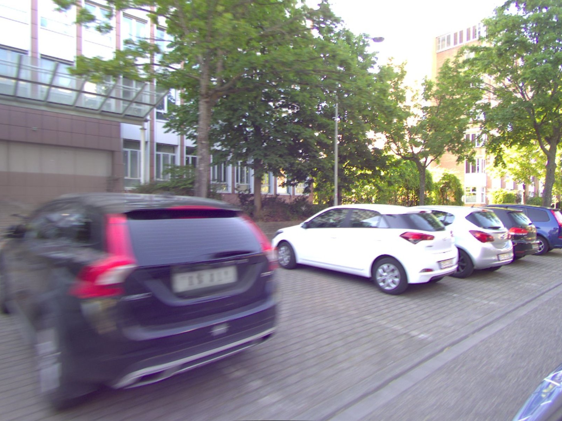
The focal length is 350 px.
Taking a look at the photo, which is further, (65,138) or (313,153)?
(65,138)

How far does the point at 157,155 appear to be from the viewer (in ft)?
69.6

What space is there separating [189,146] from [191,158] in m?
0.70

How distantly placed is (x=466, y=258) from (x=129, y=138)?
18.1 meters

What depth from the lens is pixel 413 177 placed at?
31462 millimetres

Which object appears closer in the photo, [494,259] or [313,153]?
[494,259]

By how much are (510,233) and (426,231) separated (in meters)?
3.26

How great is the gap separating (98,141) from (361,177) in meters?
15.9

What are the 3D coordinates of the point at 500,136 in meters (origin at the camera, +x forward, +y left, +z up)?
(16.42, -10.24, 3.32)

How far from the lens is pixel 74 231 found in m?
2.69

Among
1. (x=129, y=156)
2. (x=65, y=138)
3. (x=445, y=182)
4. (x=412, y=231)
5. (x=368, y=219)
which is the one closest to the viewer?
(x=412, y=231)

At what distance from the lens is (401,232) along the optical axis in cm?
589

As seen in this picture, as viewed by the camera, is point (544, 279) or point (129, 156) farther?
point (129, 156)

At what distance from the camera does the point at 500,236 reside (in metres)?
7.31

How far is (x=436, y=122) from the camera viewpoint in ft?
50.9

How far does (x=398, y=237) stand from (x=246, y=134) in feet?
31.4

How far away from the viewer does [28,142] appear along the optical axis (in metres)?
16.9

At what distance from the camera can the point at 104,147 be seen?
18.6 meters

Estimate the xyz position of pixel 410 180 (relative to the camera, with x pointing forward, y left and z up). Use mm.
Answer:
(31382, -11615, 2581)

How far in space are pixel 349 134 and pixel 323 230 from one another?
12614 millimetres

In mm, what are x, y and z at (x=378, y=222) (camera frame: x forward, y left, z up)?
(6280, -1740, -199)

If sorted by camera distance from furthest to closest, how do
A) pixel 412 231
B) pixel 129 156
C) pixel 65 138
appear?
pixel 129 156 > pixel 65 138 > pixel 412 231

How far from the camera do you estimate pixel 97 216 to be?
100.0 inches
